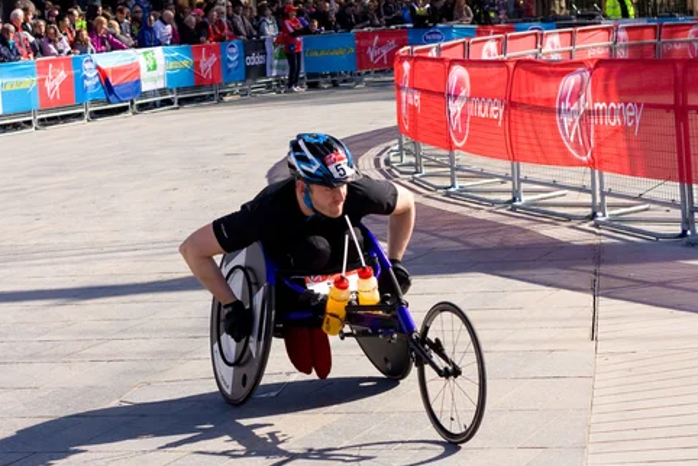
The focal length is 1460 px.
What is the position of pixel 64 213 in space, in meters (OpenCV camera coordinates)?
(-3.04, -0.21, 15.60)

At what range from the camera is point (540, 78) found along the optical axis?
13.1 metres

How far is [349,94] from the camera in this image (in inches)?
1270

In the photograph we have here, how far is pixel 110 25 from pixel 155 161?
32.6ft

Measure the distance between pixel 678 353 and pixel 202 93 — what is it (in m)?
25.0

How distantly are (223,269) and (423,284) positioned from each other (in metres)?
2.99

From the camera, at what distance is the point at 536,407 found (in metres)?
7.15

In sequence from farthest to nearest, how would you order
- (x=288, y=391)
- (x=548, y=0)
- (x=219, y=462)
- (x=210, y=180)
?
(x=548, y=0) > (x=210, y=180) > (x=288, y=391) > (x=219, y=462)

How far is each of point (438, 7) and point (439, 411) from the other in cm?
3013

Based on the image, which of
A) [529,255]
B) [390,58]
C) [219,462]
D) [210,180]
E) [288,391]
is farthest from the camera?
[390,58]

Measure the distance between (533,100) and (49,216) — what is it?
5.38 meters

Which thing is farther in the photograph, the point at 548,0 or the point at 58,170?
the point at 548,0

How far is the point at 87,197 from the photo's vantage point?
16.8 metres

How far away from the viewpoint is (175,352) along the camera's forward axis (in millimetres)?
9022

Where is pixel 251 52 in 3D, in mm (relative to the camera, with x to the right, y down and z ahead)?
(-2242, -4136, 33594)

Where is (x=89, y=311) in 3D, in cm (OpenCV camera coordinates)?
(-187, 57, 1054)

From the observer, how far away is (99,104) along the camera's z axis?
2884 centimetres

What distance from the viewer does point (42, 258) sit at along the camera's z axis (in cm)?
1290

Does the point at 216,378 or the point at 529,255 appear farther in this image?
the point at 529,255

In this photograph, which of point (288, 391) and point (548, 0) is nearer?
point (288, 391)

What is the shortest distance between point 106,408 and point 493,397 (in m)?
2.07

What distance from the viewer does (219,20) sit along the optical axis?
3310 centimetres

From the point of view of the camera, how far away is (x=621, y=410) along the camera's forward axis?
6.95 m
